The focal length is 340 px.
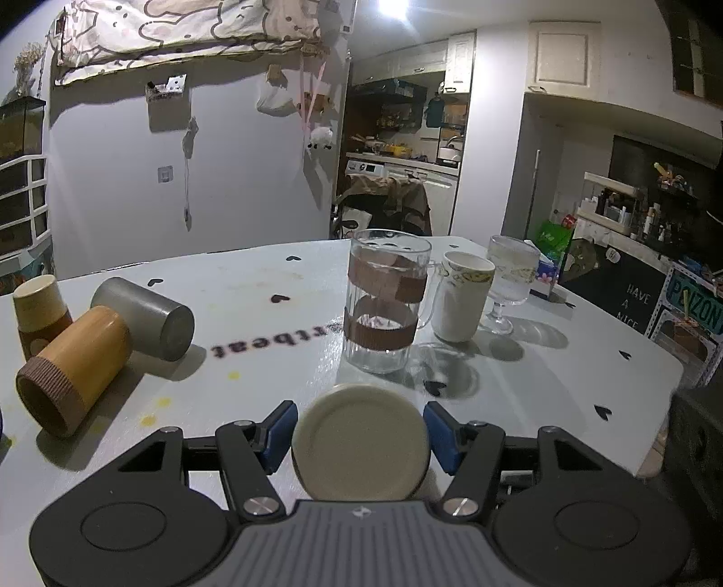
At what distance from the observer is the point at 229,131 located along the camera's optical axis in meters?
0.937

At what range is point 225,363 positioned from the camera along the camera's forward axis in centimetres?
31.3

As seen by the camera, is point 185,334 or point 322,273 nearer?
point 185,334

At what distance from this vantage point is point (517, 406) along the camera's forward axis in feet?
0.981

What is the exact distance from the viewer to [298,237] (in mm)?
1272

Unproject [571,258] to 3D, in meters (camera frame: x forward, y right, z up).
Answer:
(1.483, 1.095, 0.368)

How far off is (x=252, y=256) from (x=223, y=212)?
0.637 m

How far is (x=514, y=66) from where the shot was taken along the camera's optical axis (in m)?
1.298

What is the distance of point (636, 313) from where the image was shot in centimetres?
120.7

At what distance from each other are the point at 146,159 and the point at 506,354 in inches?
45.23

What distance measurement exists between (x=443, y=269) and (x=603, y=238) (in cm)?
148.6

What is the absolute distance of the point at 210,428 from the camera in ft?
0.789

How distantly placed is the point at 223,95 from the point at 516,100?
1.487 metres

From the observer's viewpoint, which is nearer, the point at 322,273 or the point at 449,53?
the point at 322,273

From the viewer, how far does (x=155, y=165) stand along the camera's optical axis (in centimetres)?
86.5

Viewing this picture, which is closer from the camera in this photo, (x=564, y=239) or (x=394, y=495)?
(x=394, y=495)

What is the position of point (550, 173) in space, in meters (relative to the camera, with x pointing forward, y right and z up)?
(1.670, 1.163, 0.954)

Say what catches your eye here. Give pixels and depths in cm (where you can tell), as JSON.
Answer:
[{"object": "stemmed glass", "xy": [511, 280]}, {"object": "upside-down paper cup", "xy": [39, 309]}, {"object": "white paper cup", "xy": [463, 296], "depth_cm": 35.1}, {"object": "cream cup", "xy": [360, 441], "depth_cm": 11.6}, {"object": "glass mug", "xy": [384, 303]}, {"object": "grey cup", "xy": [145, 316], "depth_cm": 27.2}]
